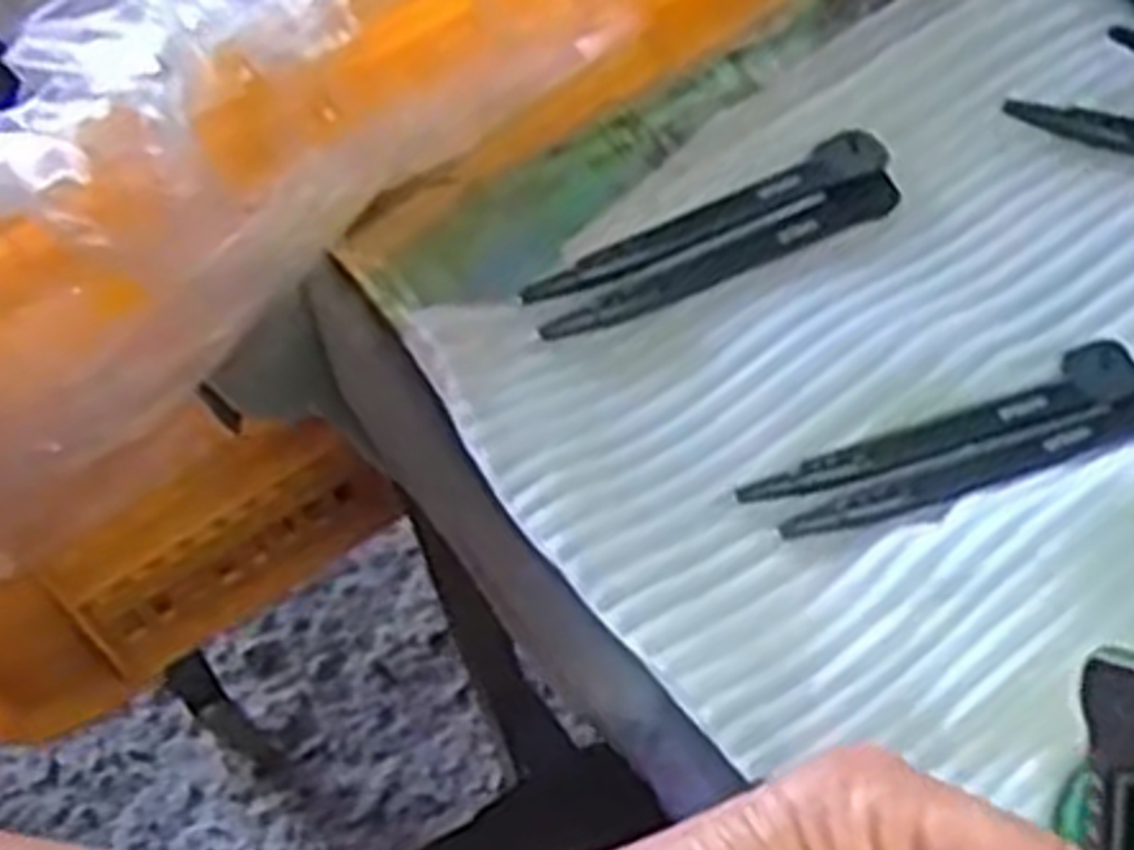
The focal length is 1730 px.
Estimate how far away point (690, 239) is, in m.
0.424
